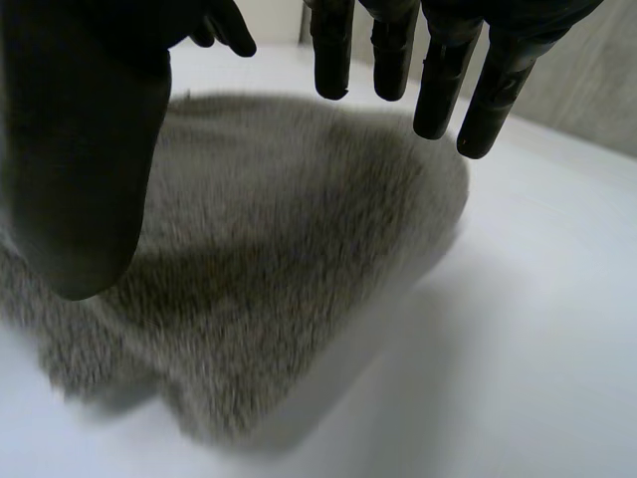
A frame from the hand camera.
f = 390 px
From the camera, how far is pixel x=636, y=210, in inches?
14.5 in

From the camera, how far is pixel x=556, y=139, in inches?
21.1 in

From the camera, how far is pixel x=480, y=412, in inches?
6.4 in

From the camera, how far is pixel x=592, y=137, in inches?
21.5 in

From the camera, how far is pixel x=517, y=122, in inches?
22.8 in

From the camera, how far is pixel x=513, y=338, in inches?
7.9 in

